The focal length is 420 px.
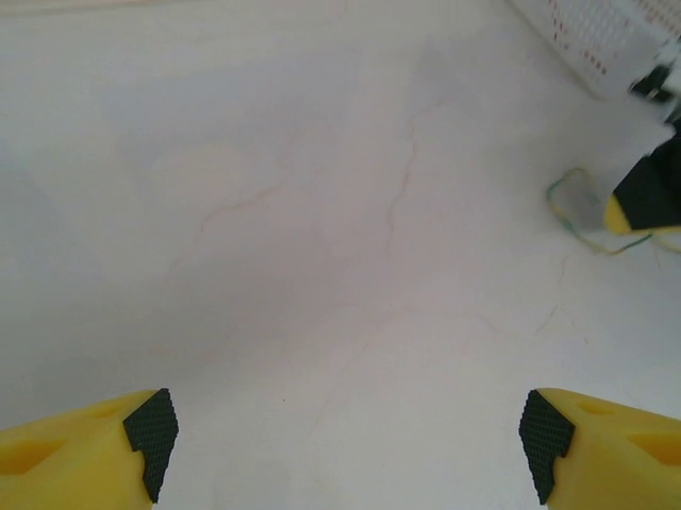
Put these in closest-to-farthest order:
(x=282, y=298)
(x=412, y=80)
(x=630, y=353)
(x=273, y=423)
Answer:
1. (x=273, y=423)
2. (x=282, y=298)
3. (x=630, y=353)
4. (x=412, y=80)

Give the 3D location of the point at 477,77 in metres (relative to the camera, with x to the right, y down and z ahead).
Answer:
(0.161, -0.211, 0.494)

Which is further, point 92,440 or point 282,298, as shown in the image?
point 282,298

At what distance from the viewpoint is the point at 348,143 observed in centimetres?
40.9

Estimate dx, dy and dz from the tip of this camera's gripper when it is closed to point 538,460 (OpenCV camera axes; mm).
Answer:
(40, 8, -7)

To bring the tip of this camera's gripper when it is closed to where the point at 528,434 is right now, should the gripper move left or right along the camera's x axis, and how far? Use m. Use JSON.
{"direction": "right", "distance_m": 0.040}

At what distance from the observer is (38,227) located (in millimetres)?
318

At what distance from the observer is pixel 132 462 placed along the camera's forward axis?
7.8 cm

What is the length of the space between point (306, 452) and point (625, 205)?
0.308 m

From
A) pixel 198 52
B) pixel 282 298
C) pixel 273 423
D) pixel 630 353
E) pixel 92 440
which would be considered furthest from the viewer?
pixel 198 52

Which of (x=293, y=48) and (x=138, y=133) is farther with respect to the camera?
(x=293, y=48)

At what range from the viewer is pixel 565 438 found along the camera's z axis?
0.250 feet

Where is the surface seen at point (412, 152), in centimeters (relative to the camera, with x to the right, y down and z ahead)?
(7.1, -10.2, 41.8)

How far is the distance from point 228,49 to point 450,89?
0.821ft

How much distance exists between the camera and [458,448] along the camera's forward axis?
0.953 ft

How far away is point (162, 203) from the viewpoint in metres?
0.345

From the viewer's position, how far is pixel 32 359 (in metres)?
0.274

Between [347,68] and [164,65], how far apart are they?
0.192m

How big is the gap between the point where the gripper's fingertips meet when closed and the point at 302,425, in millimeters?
207

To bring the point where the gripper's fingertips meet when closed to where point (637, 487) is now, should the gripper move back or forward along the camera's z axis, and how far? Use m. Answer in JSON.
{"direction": "back", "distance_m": 0.035}

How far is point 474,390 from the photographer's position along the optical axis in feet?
1.024

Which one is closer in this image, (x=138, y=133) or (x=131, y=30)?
(x=138, y=133)

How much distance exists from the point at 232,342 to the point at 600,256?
343 mm

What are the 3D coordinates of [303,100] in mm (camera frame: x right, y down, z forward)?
(-38, -158, 429)

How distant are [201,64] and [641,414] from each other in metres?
0.466

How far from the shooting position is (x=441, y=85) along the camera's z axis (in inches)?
18.73

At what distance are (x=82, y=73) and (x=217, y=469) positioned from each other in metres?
0.380
